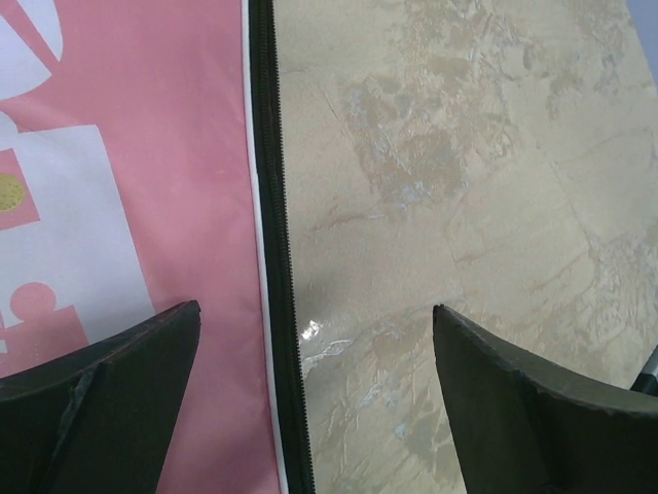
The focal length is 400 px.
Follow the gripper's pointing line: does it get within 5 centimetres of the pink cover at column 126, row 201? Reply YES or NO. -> NO.
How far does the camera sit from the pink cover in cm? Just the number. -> 14.4
